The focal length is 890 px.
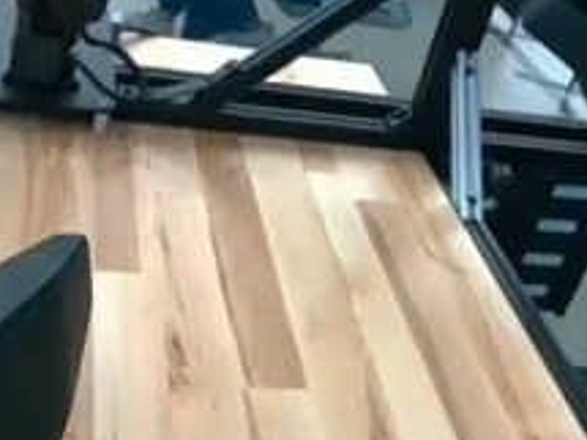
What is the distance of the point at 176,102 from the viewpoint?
0.782 m

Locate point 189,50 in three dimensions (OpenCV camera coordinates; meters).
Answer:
(-0.110, -0.180, 0.923)

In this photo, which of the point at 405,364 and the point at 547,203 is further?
the point at 547,203

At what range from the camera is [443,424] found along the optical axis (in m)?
0.573

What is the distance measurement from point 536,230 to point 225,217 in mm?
391

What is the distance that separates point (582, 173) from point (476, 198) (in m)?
0.188

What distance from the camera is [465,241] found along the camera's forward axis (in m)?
0.753

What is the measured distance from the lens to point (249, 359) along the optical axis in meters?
0.579

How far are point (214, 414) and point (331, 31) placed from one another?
1.208 feet

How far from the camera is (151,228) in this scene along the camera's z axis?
66.4 centimetres

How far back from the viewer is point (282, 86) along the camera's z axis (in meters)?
0.864

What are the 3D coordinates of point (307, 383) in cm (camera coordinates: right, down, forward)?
(0.8, 10.2, 57.3)

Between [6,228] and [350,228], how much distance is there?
0.889 ft

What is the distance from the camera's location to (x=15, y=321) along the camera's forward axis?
0.084 m

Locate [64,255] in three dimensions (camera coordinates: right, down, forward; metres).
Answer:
(-0.026, 0.004, 0.099)

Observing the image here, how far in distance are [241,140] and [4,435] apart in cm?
72.5

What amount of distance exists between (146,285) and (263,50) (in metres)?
0.263

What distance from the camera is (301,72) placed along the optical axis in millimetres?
926

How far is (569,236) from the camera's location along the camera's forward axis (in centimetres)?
95.0
